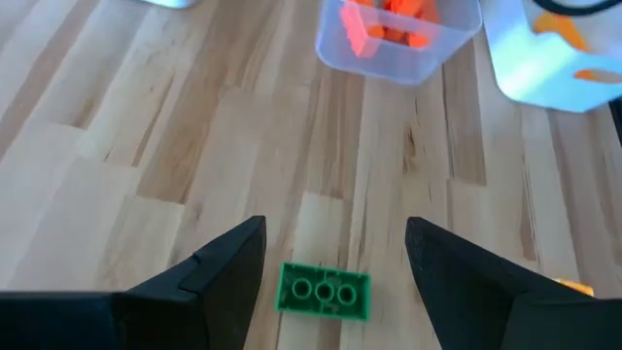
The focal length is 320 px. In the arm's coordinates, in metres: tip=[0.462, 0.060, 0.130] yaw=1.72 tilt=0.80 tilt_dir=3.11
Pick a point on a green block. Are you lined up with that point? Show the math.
Green block: at (324, 291)
Going straight down, the gripper lands at: (297, 277)
Gap right in the image ≈ 0.020 m
Gap up in the image ≈ -0.008 m
Image right, in the arm's axes = (cos(yaw), sin(yaw)) = (cos(1.72), sin(1.72)) = (-0.149, 0.989)
Image up, in the arm's axes = (-sin(yaw), cos(yaw)) = (-0.989, -0.149)
Move = gap right × image right + gap up × image up = 0.020 × (-0.149, 0.989) + (-0.008) × (-0.989, -0.149) = (0.005, 0.021) m
Goal = tip + move = (0.462, 0.060) + (0.005, 0.021) = (0.467, 0.081) m
Distance to move = √(0.005² + 0.021²) = 0.022 m
Lined up (within 0.02 m)? 0.022 ≥ 0.02, so no
